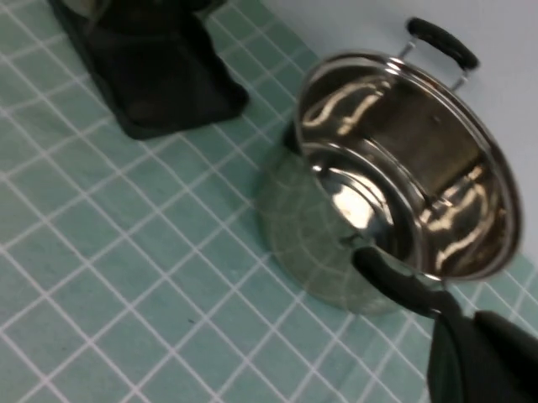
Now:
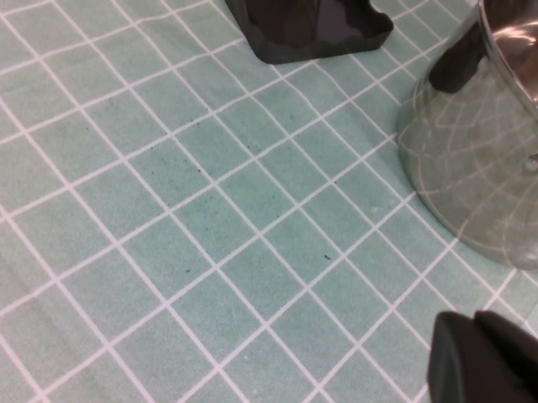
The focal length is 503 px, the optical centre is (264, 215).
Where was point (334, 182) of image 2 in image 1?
[199, 250]
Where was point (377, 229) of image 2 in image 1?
[236, 290]
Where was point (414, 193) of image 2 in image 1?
[268, 253]
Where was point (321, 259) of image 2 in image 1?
[186, 324]
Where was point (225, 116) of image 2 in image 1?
[97, 196]
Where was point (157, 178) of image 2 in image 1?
[32, 265]
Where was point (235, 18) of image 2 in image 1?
[106, 98]
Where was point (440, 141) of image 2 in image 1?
[283, 213]
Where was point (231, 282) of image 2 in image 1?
[104, 356]
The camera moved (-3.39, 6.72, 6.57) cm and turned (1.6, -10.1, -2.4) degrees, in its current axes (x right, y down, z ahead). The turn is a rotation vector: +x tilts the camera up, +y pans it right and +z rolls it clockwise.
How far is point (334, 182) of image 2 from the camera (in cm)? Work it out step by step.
In image 1: (199, 250)
Lens distortion: small
With the camera's turn undone = (199, 250) rotated by (-1.6, 10.1, 2.4) degrees = (286, 263)
Parallax in y = 263 - 182 = 81 px
Pixels from centre = 263 - 215 = 48 px
Depth = (focal length × move down - pixels from centre × move ahead) / parallax = (503 × 6.72 - 48 × 6.57) / 81 = (3380.16 - 315.36) / 81 = 3064.8 / 81 = 37.8 cm
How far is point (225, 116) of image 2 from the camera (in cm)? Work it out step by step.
In image 1: (97, 196)
Lens distortion: small
With the camera's turn undone = (97, 196) rotated by (-1.6, 10.1, 2.4) degrees = (192, 206)
Parallax in y = 206 - 116 = 90 px
Pixels from centre = 206 - 215 = -9 px
Depth = (focal length × move down - pixels from centre × move ahead) / parallax = (503 × 6.72 - (-9) × 6.57) / 90 = (3380.16 - (-59.13)) / 90 = 3439.29 / 90 = 38.2 cm
